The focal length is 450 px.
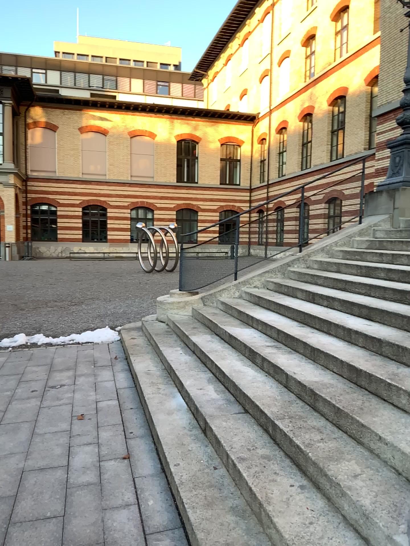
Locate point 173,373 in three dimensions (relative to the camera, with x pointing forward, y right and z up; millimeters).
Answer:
(4617, -317, -1083)

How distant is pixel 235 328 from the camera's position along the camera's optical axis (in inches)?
195

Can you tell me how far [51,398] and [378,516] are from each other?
338 centimetres

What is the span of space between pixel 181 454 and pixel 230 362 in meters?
1.25

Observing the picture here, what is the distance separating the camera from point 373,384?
2955mm

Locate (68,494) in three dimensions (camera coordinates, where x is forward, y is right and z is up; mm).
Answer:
(2828, -847, -1423)

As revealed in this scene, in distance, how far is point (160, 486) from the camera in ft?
9.48

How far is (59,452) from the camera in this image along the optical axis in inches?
133

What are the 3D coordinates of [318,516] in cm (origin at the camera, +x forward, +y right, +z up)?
(213, 54, -117)

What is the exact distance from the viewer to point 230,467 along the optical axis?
8.93 feet

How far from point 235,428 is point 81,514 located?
1.08 meters

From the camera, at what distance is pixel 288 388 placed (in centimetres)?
347

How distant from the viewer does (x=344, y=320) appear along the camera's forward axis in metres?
4.01

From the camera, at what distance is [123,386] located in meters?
4.71

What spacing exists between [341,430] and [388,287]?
209cm

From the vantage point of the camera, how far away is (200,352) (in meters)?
4.92

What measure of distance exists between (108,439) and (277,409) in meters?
1.41
